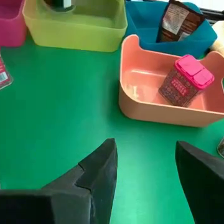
Getting the TCP in line with the dark packet at [179, 18] takes 3.7 inches to the right and 3.7 inches up.
Looking down the gripper's axis, the fingertips are behind the dark packet at [179, 18] by 14.1 inches.
